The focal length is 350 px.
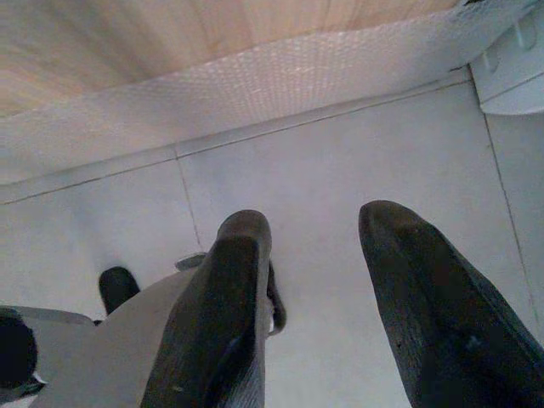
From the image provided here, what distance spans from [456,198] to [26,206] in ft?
2.680

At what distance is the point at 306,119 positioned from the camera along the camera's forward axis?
62.1 cm

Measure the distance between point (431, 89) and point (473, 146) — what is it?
130 mm

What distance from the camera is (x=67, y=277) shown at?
65.6cm

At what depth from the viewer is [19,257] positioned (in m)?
0.655

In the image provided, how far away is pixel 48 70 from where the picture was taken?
0.304m

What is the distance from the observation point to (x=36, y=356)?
34.0 cm

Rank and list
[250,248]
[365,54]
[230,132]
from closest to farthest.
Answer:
[250,248] → [365,54] → [230,132]

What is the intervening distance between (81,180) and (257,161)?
34.0 centimetres

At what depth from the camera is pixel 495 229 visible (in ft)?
2.064

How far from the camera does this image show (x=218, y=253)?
7.2cm

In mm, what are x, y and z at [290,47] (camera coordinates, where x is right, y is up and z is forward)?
(23, 162, 357)

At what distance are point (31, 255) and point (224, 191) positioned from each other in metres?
0.396

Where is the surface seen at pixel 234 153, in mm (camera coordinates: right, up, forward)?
(-65, 88, 632)

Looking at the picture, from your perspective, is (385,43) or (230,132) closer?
(385,43)

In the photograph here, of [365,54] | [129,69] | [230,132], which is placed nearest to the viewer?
[129,69]

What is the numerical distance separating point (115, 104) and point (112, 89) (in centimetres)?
4.3

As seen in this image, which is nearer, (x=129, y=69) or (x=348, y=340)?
(x=129, y=69)

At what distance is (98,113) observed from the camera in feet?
1.366

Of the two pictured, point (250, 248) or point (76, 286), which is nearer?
point (250, 248)

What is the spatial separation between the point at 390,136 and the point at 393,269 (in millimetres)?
592

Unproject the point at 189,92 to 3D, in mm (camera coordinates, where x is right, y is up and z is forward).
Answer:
(-97, 132, 412)

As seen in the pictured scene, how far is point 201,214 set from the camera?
634 millimetres
